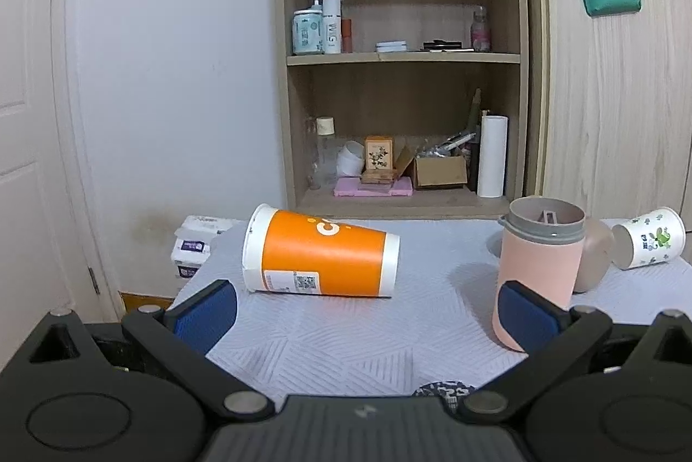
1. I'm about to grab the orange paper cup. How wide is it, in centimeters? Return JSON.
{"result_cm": 7.0}
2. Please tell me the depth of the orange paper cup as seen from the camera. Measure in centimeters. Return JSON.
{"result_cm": 35.6}
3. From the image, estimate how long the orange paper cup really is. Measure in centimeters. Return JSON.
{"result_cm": 14.0}
